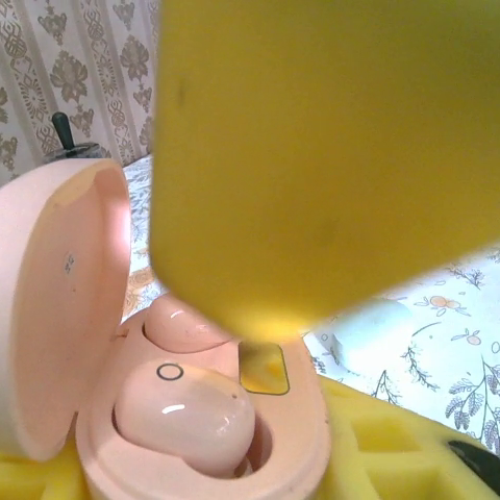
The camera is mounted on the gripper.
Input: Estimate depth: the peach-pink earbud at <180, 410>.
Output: About 0.056 m.
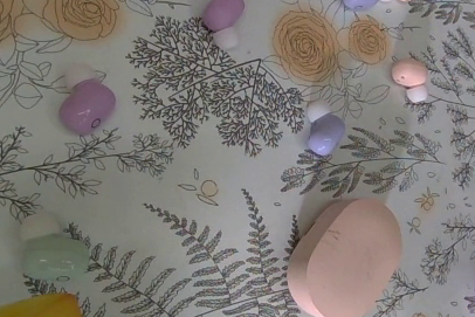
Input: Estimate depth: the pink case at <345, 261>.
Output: About 0.197 m.
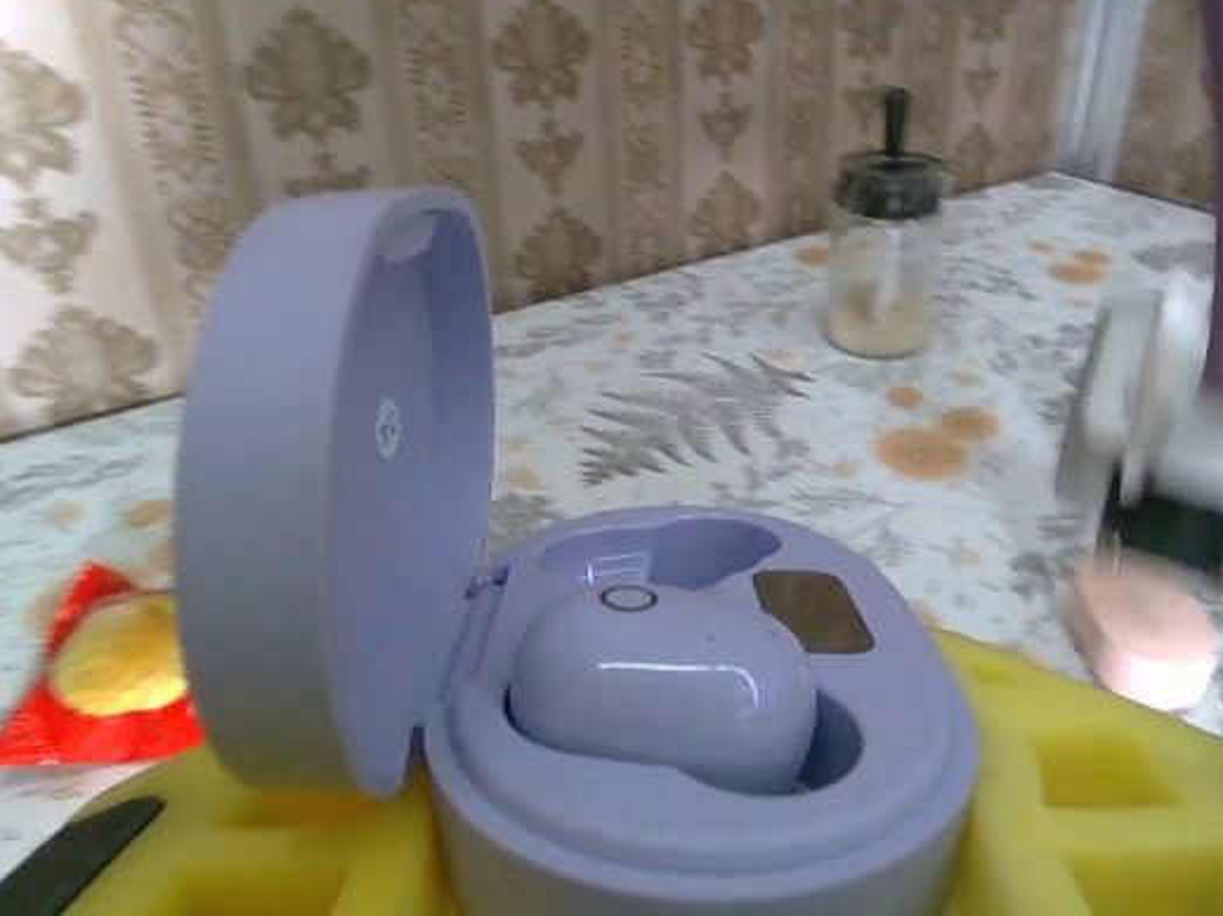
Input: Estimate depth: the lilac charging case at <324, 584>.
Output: About 0.047 m.
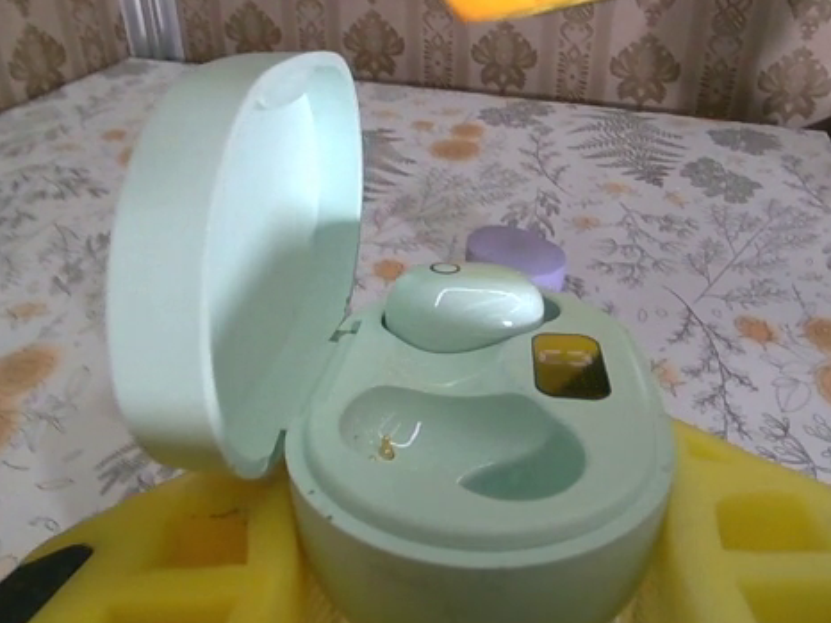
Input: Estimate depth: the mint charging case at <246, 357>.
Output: About 0.070 m.
